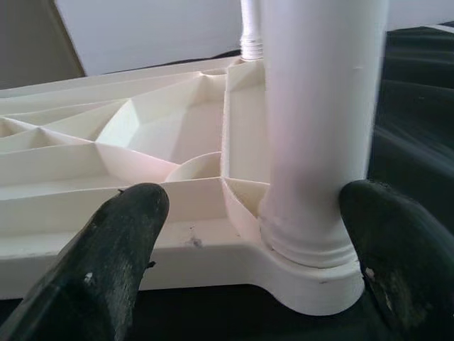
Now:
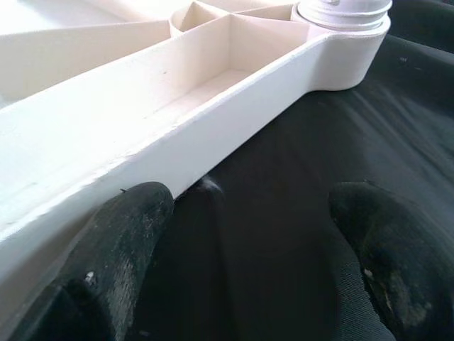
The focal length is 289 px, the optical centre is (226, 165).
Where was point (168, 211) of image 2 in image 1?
on the gripper
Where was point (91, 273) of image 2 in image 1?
on the gripper
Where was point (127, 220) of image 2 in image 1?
on the gripper
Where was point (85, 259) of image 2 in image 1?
on the gripper
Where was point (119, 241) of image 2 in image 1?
on the gripper
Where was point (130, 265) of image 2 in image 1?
on the gripper
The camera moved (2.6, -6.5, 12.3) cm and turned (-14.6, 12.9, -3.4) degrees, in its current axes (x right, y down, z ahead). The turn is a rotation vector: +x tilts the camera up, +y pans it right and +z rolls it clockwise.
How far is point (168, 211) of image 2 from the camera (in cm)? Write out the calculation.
In image 1: it moves with the camera, so can't triangulate
Depth: about 9.0 cm
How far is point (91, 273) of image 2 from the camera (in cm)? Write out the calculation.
In image 1: it moves with the camera, so can't triangulate
Depth: about 5.5 cm
